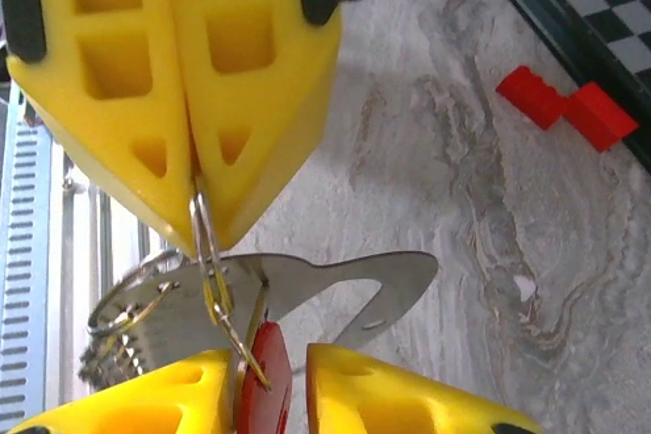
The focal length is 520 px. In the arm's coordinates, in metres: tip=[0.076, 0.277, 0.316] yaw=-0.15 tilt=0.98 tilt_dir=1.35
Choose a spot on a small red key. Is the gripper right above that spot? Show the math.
Small red key: pixel (266, 413)
Spot straight below the gripper: (269, 375)
Gap right in the image ≈ 0.001 m
Gap up in the image ≈ -0.006 m
Image right, in the arm's axes = (cos(yaw), sin(yaw)) = (cos(-0.15), sin(-0.15)) = (0.989, -0.149)
Image up, in the arm's axes = (-sin(yaw), cos(yaw)) = (0.149, 0.989)
Move = gap right × image right + gap up × image up = 0.001 × (0.989, -0.149) + (-0.006) × (0.149, 0.989) = (0.000, -0.006) m
New position = tip + move = (0.076, 0.277) + (0.000, -0.006) = (0.076, 0.271) m
Length of the move = √(0.000² + (-0.006)²) = 0.006 m
Lined up (within 0.02 m)? 0.006 < 0.02, so yes
